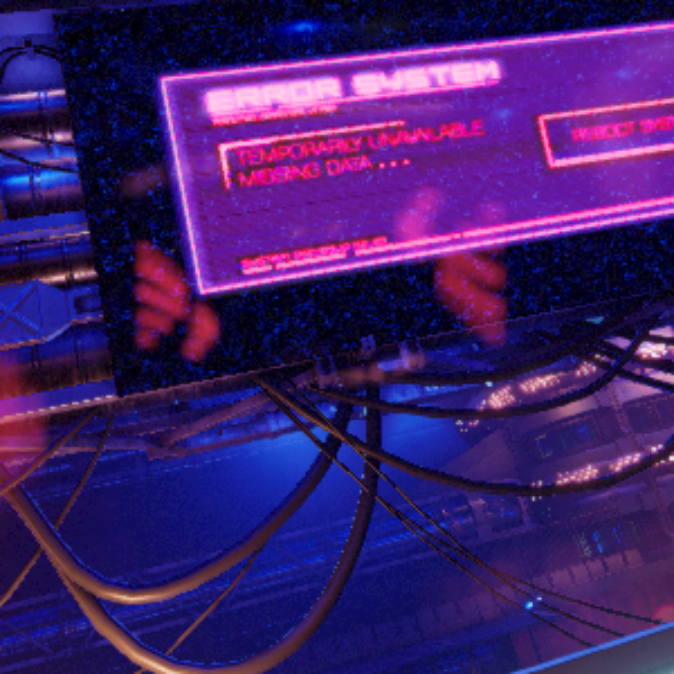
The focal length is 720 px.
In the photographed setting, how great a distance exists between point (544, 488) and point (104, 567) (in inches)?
1363

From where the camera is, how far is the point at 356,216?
333 inches

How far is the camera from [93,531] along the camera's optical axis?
39.3 m

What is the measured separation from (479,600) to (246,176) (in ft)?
85.9

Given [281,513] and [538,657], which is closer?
[281,513]

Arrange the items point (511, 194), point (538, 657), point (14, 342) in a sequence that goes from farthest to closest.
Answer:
point (538, 657) → point (511, 194) → point (14, 342)

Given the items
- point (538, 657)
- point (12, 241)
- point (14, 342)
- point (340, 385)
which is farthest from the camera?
point (538, 657)

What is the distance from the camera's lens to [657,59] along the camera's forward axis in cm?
970

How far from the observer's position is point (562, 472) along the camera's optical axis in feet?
114

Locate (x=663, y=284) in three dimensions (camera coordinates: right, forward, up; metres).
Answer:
(4.17, 9.49, 0.73)

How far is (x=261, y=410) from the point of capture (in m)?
9.95

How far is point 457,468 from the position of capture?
119 feet

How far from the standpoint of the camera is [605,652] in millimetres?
6700

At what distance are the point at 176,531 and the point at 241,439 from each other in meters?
40.3

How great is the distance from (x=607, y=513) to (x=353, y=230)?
29.0 m

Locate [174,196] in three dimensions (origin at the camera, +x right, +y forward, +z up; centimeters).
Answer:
(-185, 792, 161)

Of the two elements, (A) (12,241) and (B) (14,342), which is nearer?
(B) (14,342)

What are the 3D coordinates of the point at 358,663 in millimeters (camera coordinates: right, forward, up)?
(662, 26586, -11468)

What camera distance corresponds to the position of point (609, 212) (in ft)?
30.7

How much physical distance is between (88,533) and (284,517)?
34.6 m

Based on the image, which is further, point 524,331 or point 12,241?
point 524,331

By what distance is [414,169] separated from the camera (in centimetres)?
869

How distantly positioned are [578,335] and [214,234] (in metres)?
4.85
